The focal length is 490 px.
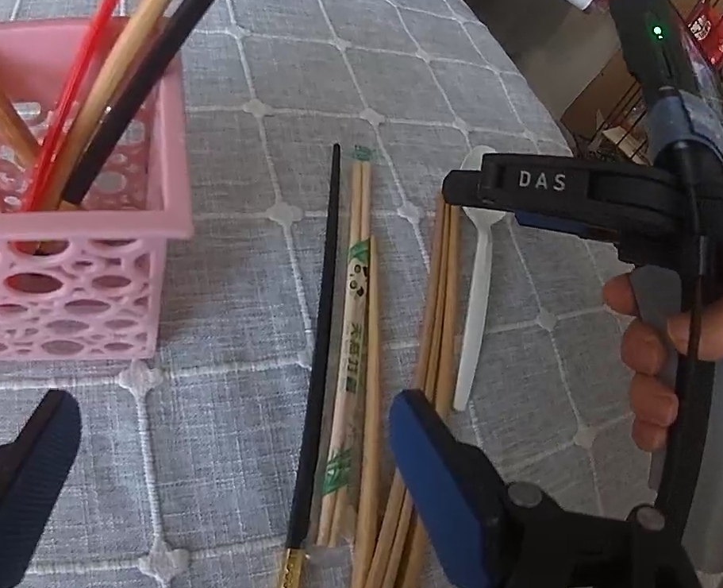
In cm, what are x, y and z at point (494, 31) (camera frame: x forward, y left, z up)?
(79.0, -27.4, 46.7)

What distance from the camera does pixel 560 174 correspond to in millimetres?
161

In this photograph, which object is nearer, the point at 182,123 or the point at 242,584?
the point at 182,123

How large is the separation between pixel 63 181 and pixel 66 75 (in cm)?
3.3

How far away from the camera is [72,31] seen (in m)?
0.104

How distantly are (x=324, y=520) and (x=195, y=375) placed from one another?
0.242ft

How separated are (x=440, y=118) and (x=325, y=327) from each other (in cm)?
18.1

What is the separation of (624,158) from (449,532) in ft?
1.933

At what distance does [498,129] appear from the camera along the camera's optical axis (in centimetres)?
33.3

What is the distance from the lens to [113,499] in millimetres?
143

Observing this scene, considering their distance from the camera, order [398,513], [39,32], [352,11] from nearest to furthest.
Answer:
1. [39,32]
2. [398,513]
3. [352,11]

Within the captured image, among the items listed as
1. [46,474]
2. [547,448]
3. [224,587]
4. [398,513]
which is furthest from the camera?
[547,448]

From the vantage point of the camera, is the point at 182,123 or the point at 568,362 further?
the point at 568,362

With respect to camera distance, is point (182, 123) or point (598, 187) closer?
point (182, 123)

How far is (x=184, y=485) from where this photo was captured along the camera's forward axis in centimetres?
15.6

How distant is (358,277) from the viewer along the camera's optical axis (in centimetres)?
21.8

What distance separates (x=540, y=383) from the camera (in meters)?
0.246

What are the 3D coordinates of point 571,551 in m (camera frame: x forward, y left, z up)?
(0.069, -0.038, -0.042)

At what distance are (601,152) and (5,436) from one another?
2.192ft

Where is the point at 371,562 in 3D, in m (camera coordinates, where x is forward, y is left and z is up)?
(0.167, -0.010, -0.102)

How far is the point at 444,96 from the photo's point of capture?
0.324m

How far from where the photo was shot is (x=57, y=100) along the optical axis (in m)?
0.120

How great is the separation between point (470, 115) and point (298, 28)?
133mm
